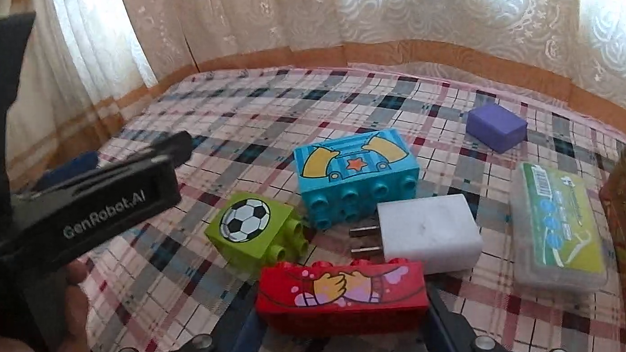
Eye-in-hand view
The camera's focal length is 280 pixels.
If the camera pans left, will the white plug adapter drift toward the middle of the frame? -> no
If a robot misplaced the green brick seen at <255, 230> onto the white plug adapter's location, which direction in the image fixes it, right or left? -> left
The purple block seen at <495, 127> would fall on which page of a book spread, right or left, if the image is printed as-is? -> right
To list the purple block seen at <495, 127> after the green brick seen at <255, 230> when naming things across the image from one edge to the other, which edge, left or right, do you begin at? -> left
